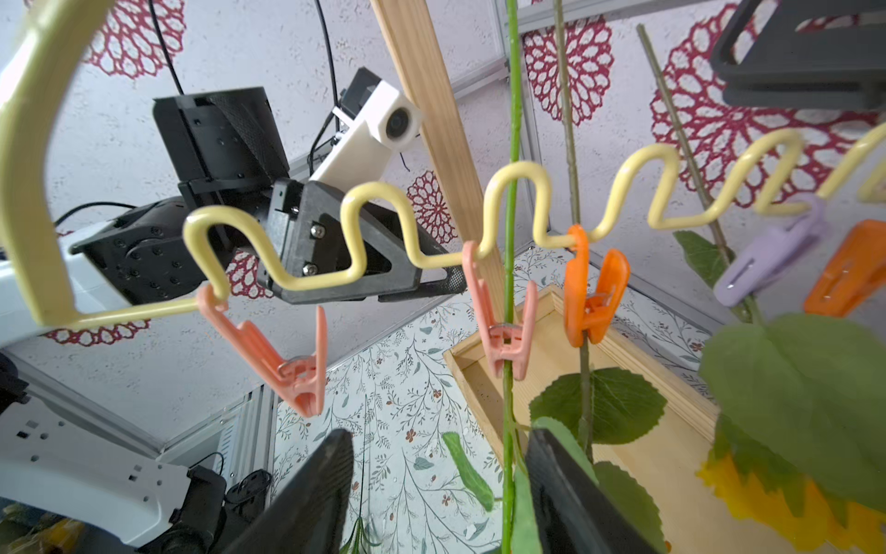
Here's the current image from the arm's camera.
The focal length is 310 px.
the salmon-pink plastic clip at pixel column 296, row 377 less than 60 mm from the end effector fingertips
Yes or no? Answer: no
